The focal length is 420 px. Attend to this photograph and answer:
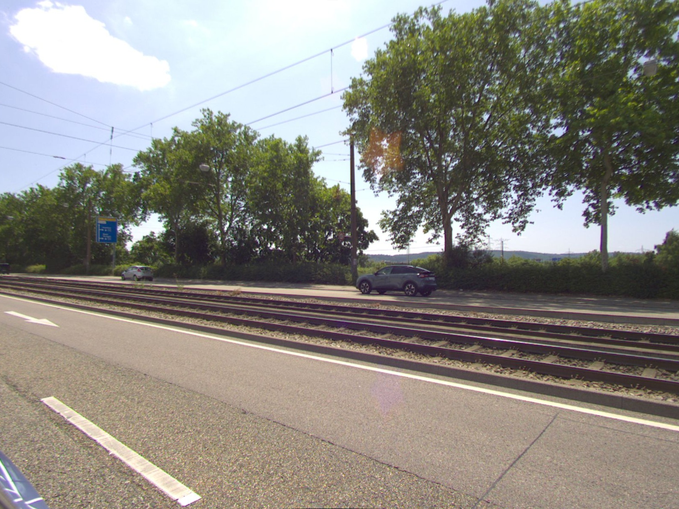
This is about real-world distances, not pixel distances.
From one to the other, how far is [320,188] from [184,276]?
18.9 meters

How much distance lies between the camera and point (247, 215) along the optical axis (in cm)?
4000

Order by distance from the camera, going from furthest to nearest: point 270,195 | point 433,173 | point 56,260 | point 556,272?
point 56,260 > point 270,195 > point 433,173 > point 556,272

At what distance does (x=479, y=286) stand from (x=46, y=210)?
6162 cm

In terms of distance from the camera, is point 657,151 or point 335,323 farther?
point 657,151

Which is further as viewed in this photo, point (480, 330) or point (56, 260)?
point (56, 260)

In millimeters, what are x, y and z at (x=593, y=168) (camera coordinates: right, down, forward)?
(13734, -4511, 23012)

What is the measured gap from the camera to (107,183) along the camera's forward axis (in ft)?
218

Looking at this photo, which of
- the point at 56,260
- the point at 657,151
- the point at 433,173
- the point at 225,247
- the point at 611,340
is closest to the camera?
the point at 611,340

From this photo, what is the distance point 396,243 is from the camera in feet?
102

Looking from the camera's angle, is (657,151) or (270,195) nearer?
(657,151)

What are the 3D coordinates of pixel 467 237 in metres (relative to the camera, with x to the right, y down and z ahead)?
(9.15, -1.19, 30.39)

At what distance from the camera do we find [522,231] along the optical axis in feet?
87.8

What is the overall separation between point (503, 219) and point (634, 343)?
63.9ft

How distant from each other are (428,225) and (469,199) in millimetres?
3783

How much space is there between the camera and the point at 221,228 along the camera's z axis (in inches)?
1732

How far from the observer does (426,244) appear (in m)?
31.6

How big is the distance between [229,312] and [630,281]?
19.3 meters

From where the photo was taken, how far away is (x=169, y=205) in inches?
1582

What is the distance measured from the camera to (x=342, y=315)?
488 inches

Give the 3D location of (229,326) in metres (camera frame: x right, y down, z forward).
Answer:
(-2.77, 1.76, 10.63)

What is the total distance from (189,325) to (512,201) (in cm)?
2258

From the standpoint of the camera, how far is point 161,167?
49597 millimetres
